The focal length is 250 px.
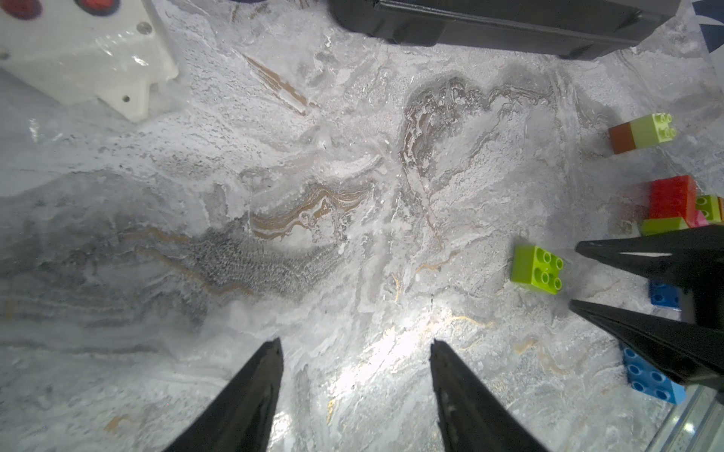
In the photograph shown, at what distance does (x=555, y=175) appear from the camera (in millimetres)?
261

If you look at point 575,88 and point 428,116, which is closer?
point 428,116

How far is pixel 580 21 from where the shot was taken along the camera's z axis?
222 millimetres

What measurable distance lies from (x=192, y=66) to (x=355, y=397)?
0.22 metres

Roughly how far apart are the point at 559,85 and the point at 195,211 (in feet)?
1.22

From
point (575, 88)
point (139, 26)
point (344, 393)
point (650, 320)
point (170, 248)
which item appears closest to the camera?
point (139, 26)

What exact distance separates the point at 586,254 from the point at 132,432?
355mm

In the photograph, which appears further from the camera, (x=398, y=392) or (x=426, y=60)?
(x=426, y=60)

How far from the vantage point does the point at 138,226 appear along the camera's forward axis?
0.438 ft

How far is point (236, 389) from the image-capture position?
0.07m

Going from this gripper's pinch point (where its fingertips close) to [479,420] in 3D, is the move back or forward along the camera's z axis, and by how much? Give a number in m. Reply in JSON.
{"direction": "back", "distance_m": 0.030}

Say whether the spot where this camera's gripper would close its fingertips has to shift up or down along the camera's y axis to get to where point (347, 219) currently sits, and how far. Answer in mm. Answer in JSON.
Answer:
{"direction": "up", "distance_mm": 47}

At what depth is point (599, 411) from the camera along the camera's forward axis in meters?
0.24

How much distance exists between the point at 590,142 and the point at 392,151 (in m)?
0.26

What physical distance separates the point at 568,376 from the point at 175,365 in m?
0.32

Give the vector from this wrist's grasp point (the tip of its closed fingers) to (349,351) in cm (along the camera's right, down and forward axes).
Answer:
(-0.5, 3.4, 7.0)

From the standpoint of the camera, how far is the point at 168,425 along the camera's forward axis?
0.421ft

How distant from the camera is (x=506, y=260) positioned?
0.22m

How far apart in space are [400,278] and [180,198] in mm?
146

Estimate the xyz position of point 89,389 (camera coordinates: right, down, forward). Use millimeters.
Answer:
(-126, 78, 120)

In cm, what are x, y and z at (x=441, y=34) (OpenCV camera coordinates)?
(6.8, -13.4, 20.2)

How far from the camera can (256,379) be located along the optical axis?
2.90 inches

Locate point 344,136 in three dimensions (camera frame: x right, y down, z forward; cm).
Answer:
(-0.9, -5.2, 18.2)

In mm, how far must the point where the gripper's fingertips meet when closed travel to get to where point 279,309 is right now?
74

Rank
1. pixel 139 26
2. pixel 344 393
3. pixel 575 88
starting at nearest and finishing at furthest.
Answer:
pixel 139 26 < pixel 344 393 < pixel 575 88

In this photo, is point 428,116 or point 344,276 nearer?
point 344,276

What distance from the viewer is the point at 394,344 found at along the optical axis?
6.96 inches
